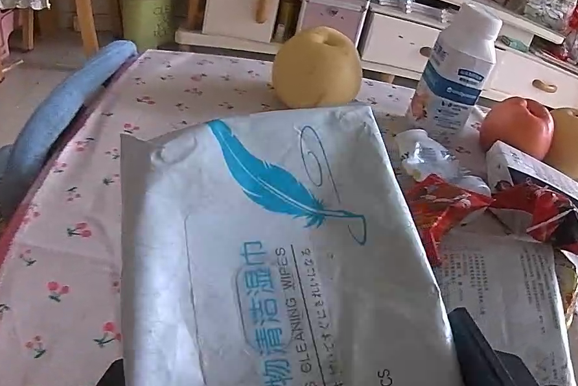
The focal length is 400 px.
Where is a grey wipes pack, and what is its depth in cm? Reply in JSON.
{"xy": [276, 294], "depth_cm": 10.0}
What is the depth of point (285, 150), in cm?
12.6
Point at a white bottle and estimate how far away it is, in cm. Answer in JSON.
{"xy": [459, 74], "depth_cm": 31.2}
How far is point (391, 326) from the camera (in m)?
0.098
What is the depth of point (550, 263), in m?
0.220
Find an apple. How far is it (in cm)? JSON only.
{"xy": [516, 127], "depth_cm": 33.8}
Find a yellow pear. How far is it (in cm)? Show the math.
Pixel: (315, 74)
Opposite edges: (272, 70), (361, 63)
Span in the image = √((361 - 272)² + (70 - 63)²) = 89 px
Physical span ≈ 7.6 cm
Distance from the camera = focal length · physical span / span in the image = 400 · 7.6 / 89 = 34.2 cm
